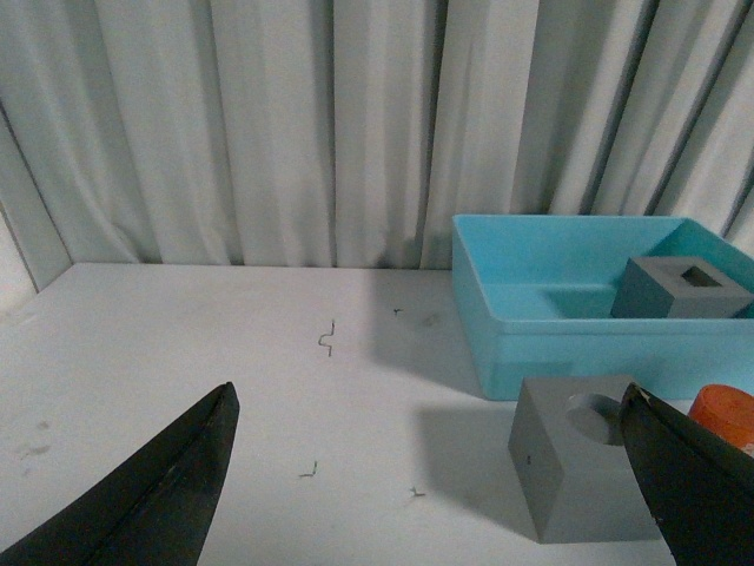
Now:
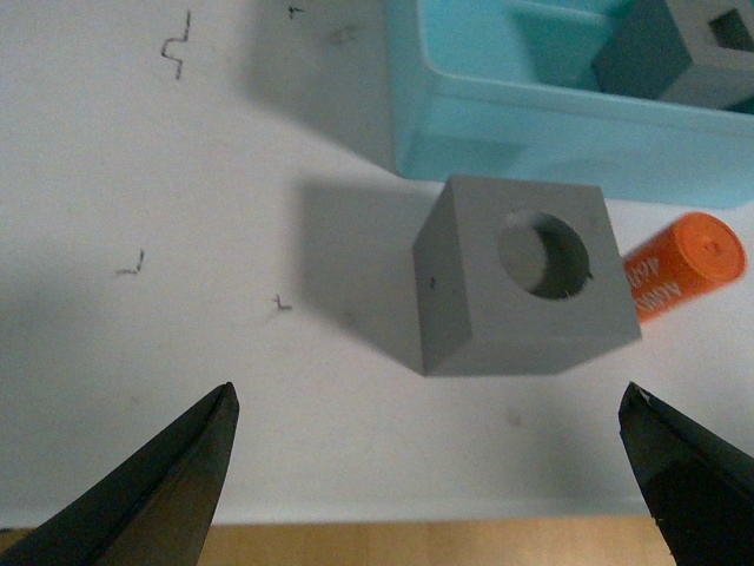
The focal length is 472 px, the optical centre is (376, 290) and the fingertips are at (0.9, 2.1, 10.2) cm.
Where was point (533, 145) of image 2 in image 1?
[578, 360]
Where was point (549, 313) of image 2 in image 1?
[617, 453]
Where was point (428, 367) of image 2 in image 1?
[540, 533]
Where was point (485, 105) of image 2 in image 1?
[538, 337]
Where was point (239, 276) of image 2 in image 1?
[384, 474]
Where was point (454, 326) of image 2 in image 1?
[550, 477]
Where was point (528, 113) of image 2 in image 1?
[569, 338]
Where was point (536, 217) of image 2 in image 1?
[591, 398]
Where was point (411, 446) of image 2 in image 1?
out of view
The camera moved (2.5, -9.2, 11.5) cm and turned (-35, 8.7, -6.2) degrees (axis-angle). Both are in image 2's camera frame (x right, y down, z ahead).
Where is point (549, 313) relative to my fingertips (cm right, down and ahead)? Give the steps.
Same point in image 1: (617, 453)
Lens distortion: small
Without the rotation = (617, 453) rotated by (35, -8.7, 6.2) degrees = (524, 174)
Shift in y = 174 − 313 = -139 px
Pixels from centre = 174 − 290 = -116 px
Depth = (focal length × move down − pixels from centre × move ahead) ÷ shift = (472 × (-9.2) − (-116) × 11.5) ÷ (-139) = (-4342.4 − (-1334)) ÷ (-139) = -3008.4 ÷ (-139) = 21.6 cm
Right of the camera = (x − centre x) × depth ÷ focal length = (549 − 376) × 21.6 ÷ 472 = 7.9 cm
Down from the camera = (y − centre y) × depth ÷ focal length = (313 − 290) × 21.6 ÷ 472 = 1.1 cm
Offset = (right, down, depth) − fingertips = (7.9, 1.1, 21.6) − (0.9, 2.1, 10.2) = (7.0, -1.0, 11.4) cm
Would closing now pinch that exact spot? no
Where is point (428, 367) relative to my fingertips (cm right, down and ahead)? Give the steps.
Same point in image 1: (540, 533)
Lens distortion: small
Without the rotation = (540, 533) rotated by (35, -8.7, 6.2) degrees = (440, 233)
Shift in y = 233 − 367 = -134 px
Pixels from centre = 233 − 290 = -57 px
Depth = (focal length × move down − pixels from centre × move ahead) ÷ shift = (472 × (-9.2) − (-57) × 11.5) ÷ (-134) = (-4342.4 − (-655.5)) ÷ (-134) = -3686.9 ÷ (-134) = 27.5 cm
Right of the camera = (x − centre x) × depth ÷ focal length = (428 − 376) × 27.5 ÷ 472 = 3.0 cm
Down from the camera = (y − centre y) × depth ÷ focal length = (367 − 290) × 27.5 ÷ 472 = 4.5 cm
Offset = (right, down, depth) − fingertips = (3.0, 4.5, 27.5) − (0.9, 2.1, 10.2) = (2.1, 2.4, 17.3) cm
Would closing now pinch that exact spot? no
